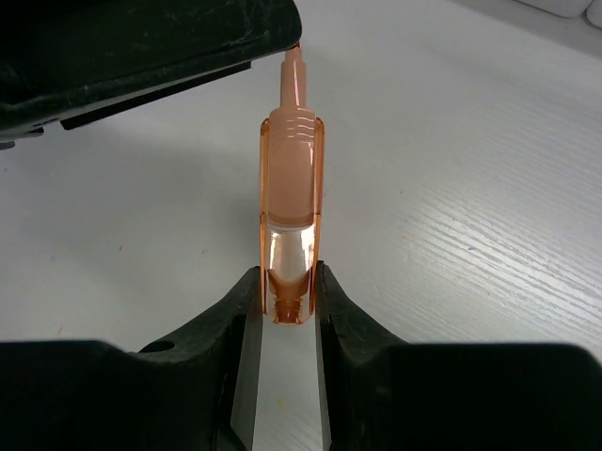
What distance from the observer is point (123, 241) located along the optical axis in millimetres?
239

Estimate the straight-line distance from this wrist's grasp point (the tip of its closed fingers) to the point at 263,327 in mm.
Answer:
78

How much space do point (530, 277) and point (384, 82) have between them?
0.473ft

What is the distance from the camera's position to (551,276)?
197 millimetres

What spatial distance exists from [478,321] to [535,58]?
163mm

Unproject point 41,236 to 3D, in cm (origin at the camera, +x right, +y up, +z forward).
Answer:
(-17.7, -0.6, 25.0)

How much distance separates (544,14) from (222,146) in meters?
0.22

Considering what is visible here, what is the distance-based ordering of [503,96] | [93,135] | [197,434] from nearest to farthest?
[197,434], [503,96], [93,135]

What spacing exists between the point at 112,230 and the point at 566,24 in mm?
314

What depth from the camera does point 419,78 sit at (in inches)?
9.17

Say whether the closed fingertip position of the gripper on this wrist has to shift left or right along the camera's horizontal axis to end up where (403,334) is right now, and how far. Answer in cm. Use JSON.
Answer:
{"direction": "right", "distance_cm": 6.0}

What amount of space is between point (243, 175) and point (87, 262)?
0.12 metres

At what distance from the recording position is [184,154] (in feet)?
0.81

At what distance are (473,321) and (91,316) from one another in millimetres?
227

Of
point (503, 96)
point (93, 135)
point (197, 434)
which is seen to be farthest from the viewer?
point (93, 135)

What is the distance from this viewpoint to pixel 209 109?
0.823ft

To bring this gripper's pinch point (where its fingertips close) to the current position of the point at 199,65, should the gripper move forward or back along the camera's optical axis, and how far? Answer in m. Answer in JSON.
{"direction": "back", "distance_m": 0.055}

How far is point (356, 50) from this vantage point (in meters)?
0.24

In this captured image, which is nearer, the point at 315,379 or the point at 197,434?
the point at 197,434

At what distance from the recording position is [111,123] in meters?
0.26

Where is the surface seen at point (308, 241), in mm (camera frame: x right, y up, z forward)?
(2, -5, 145)

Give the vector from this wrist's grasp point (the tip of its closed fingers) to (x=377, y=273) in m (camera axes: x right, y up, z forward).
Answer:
(0.048, -0.007, 0.062)

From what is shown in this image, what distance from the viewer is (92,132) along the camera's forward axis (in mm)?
262

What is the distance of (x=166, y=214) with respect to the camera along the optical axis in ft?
0.78

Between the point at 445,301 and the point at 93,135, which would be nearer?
the point at 445,301

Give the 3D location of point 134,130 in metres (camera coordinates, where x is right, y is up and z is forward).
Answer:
(-0.117, 0.068, 0.257)

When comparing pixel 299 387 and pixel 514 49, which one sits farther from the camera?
pixel 514 49
